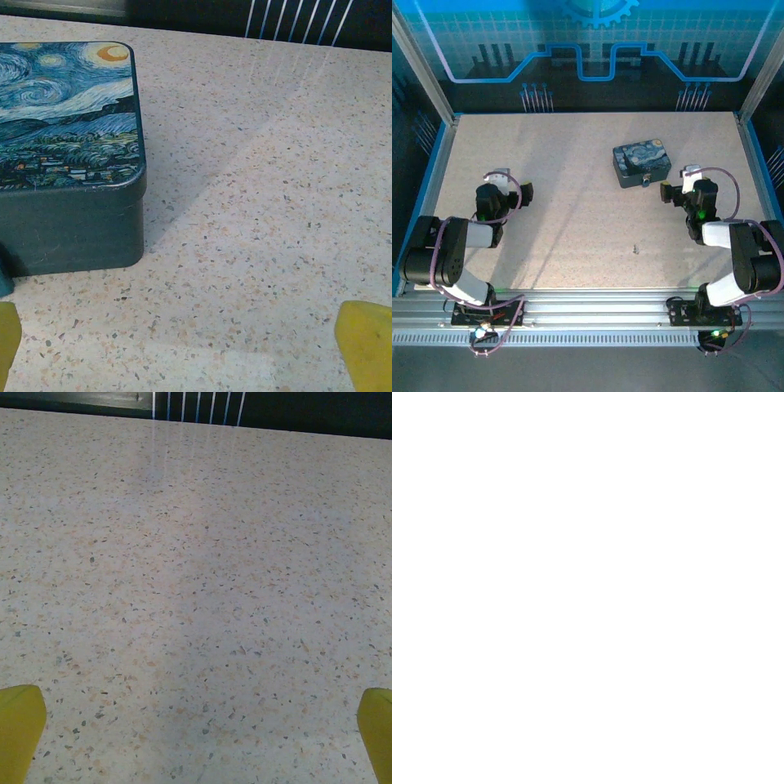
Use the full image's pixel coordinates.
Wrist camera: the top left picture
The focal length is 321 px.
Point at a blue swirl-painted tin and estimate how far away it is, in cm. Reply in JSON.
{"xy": [24, 122], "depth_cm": 15.2}
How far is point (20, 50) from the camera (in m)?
0.196
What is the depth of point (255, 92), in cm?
31.7
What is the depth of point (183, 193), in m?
0.228
